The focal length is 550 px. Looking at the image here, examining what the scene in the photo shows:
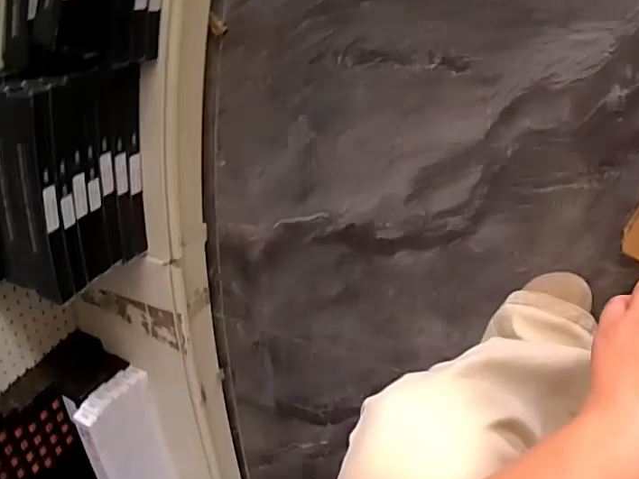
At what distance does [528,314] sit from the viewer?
0.646 meters

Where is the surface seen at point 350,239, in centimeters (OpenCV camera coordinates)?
(4.6, 0.1, 80.7)

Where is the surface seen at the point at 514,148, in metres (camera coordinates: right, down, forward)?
(0.232, -0.117, 0.646)

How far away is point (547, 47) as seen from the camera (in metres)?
0.588

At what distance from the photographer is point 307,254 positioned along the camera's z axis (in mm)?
851

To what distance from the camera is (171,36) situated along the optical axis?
717 millimetres

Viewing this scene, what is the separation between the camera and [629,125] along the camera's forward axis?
567 mm

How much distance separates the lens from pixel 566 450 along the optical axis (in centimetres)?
23.3

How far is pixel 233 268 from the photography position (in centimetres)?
95.4

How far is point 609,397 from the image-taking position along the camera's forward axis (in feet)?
0.794

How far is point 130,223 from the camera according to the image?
81.4 centimetres
